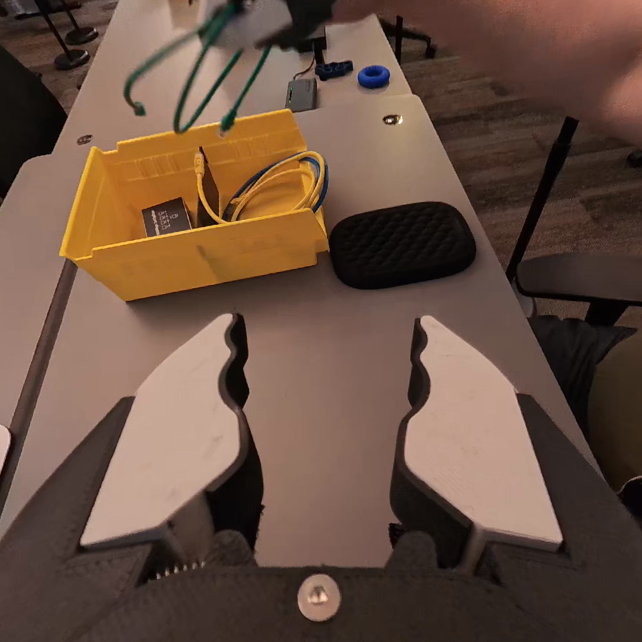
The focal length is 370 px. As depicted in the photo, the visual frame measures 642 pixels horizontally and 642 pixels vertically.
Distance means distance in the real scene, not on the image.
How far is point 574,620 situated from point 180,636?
53 mm

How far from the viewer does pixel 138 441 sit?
7.7 cm

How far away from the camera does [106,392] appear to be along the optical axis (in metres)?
0.426

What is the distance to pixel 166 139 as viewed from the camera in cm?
53.4

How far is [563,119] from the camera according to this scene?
1769 millimetres

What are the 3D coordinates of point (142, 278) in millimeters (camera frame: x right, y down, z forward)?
(-219, -48, 465)

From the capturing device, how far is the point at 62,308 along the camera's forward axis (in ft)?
1.681

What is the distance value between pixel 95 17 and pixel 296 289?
13.378 feet

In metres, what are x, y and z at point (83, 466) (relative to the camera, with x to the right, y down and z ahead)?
(-0.047, 0.030, 0.072)

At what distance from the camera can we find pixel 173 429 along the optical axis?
8.0 centimetres

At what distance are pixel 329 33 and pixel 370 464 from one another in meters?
1.068

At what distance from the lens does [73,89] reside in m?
2.561

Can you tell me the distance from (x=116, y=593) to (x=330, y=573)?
3.2cm

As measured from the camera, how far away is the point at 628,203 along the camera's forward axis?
143.4cm

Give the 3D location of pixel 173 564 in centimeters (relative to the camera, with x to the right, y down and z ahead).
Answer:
(-2.6, 4.3, 6.3)

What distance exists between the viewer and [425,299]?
1.470 feet
